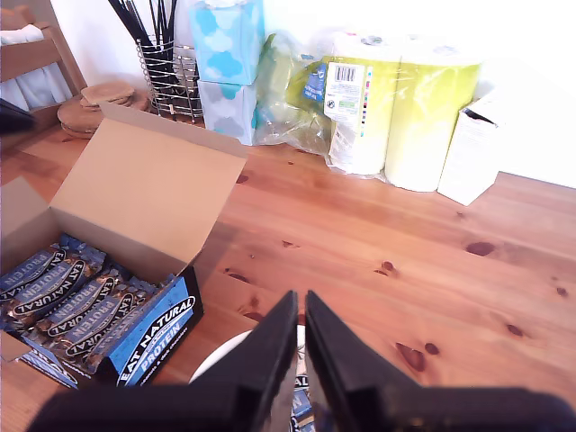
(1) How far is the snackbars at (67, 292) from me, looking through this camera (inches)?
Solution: 19.4 in.
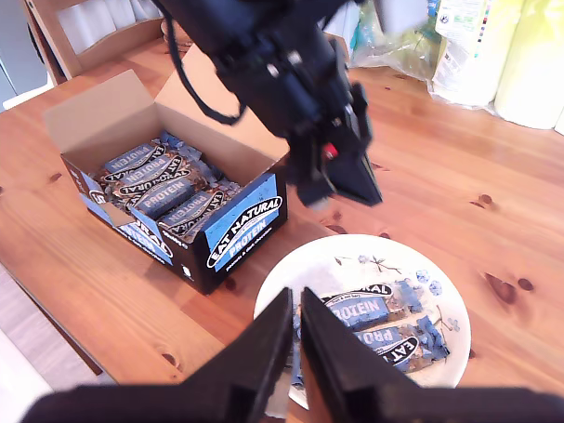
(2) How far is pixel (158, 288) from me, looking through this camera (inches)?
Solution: 18.3 in.
